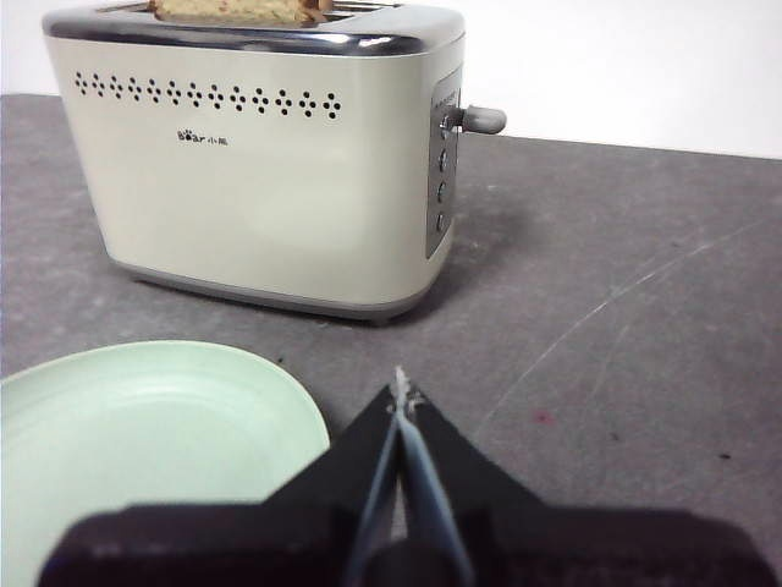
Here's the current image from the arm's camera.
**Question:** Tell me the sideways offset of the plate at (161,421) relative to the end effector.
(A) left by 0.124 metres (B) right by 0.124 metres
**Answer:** A

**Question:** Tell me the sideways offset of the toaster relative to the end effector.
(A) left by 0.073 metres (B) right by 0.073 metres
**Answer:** A

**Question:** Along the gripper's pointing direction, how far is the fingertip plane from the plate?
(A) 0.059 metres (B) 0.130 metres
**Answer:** B

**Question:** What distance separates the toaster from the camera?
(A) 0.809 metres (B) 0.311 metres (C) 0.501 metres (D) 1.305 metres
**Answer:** B

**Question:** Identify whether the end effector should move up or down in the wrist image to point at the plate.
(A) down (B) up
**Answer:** A

